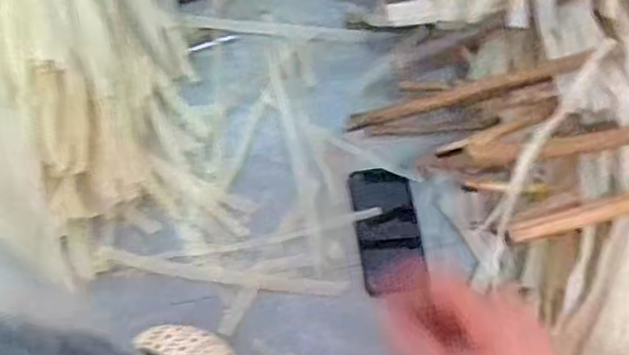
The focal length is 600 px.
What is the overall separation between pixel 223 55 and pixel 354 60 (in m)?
0.189

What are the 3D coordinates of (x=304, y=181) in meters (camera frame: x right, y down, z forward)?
(-0.013, 0.004, 0.747)

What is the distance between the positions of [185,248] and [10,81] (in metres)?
0.286

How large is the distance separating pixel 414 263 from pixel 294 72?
12.17 inches

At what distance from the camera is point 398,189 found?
752mm

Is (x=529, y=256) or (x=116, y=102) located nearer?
(x=529, y=256)

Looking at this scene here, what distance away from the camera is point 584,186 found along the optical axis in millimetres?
585

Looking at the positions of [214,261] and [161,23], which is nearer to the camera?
[214,261]

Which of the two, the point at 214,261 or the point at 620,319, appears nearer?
the point at 620,319

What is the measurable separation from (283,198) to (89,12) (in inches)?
13.33

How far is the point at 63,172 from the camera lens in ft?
2.362

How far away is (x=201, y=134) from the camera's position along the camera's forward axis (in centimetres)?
78.8

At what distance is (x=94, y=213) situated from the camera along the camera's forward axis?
0.726 meters

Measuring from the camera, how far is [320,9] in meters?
0.912

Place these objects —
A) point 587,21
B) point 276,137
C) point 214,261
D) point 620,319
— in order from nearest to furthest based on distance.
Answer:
point 620,319, point 587,21, point 214,261, point 276,137

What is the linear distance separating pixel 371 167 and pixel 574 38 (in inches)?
11.04

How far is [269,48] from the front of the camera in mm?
871

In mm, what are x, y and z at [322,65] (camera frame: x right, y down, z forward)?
(11, -159, 848)

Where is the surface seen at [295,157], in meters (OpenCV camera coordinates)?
(-0.024, -0.025, 0.753)

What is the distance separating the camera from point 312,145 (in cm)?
79.3

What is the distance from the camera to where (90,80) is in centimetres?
75.4

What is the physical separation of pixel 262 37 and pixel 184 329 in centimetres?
43.8

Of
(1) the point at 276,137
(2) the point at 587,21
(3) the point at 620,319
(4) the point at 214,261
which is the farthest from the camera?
(1) the point at 276,137
